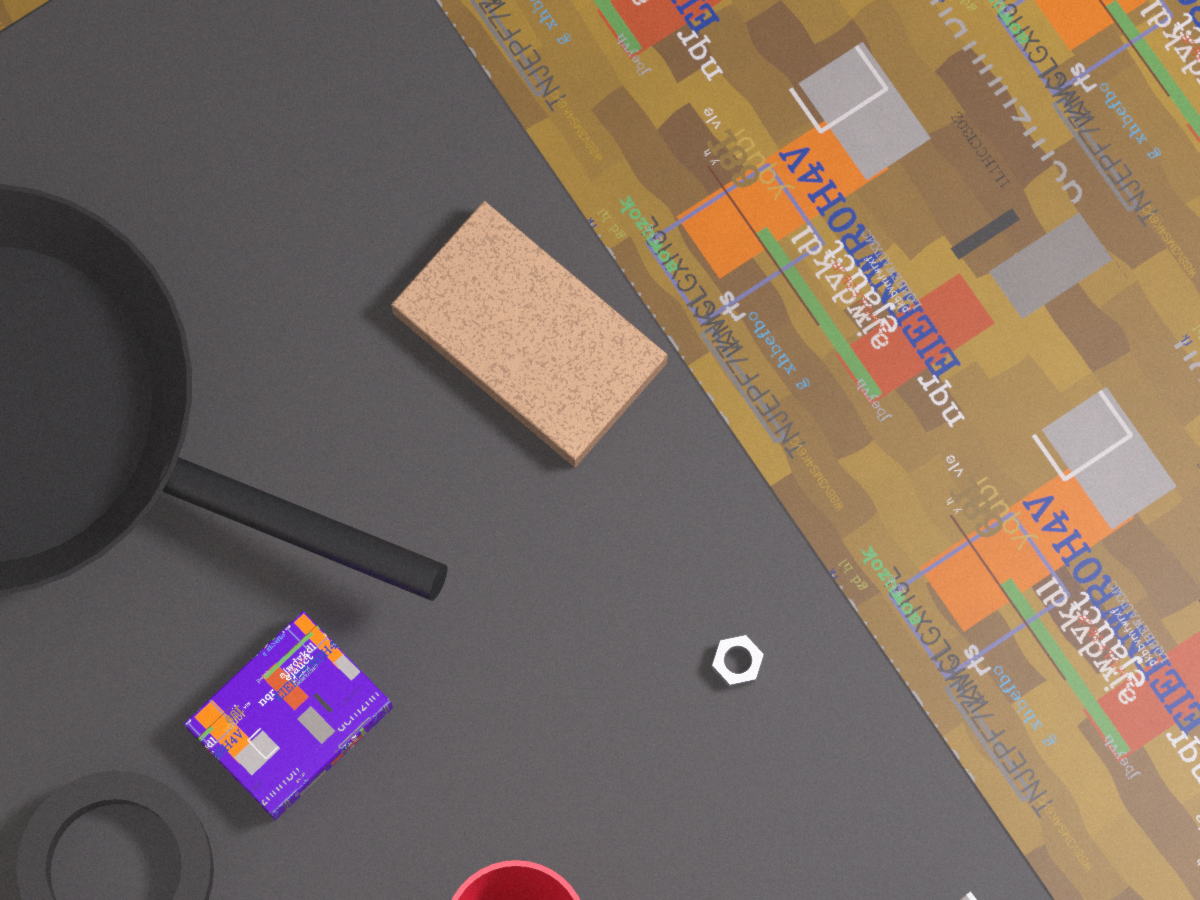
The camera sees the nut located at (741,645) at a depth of 2.36 meters.
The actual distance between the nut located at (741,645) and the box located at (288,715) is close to 0.26 meters.
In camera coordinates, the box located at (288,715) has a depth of 2.34 meters.
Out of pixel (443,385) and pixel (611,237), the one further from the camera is pixel (611,237).
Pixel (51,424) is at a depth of 2.39 meters.
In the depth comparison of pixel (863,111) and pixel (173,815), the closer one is pixel (173,815).
